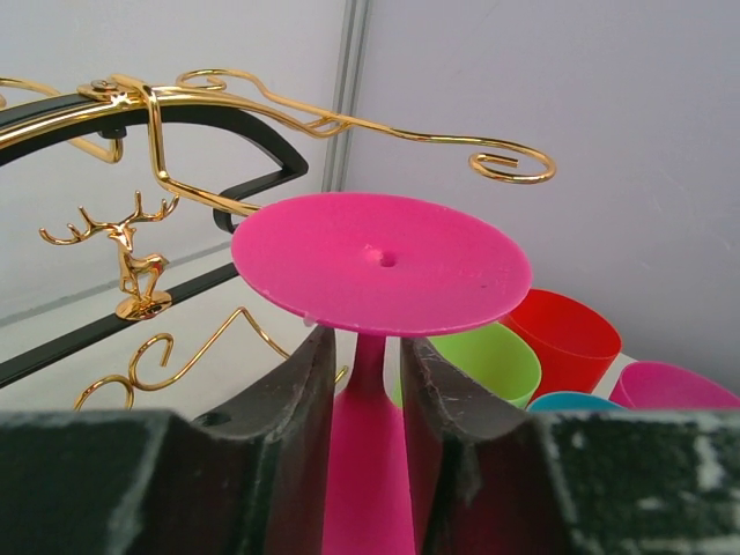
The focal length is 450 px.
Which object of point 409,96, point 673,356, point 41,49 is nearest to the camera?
point 41,49

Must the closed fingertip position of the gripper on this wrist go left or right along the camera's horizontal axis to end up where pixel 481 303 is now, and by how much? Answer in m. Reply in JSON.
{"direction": "right", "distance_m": 0.026}

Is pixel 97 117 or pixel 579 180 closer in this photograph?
pixel 97 117

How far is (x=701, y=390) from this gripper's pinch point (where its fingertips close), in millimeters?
260

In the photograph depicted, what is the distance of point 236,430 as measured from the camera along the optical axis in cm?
6.8

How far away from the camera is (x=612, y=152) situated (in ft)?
1.907

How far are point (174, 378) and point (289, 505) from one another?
1.286ft

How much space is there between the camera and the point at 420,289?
102 mm

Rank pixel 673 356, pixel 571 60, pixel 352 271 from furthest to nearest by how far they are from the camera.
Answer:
1. pixel 673 356
2. pixel 571 60
3. pixel 352 271

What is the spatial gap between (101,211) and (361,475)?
0.503m

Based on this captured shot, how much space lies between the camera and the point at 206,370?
44.6 centimetres

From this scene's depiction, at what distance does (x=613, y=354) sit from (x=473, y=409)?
0.853 feet

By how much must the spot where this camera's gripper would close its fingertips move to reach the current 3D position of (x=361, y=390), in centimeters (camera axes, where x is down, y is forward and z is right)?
(1.4, -2.0, -0.1)

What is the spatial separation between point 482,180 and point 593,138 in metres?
0.163

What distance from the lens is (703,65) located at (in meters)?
0.505

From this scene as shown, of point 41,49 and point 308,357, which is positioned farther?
point 41,49

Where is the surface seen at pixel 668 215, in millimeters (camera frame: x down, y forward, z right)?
(-80, 569, 378)

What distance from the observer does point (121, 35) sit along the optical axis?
446 millimetres

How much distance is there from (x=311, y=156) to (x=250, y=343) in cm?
39.3

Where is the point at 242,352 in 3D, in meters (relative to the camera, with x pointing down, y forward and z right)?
(0.079, 0.479, -0.140)

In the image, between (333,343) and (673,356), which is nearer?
(333,343)

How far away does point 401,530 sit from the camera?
134 millimetres

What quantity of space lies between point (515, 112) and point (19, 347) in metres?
0.651

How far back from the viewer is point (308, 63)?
67.0 cm

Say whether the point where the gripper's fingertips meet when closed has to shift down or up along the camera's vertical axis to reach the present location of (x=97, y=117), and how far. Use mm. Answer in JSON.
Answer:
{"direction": "up", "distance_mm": 69}

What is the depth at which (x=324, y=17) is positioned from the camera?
65.8 cm

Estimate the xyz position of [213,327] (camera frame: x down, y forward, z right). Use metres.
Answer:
(0.056, 0.505, -0.180)
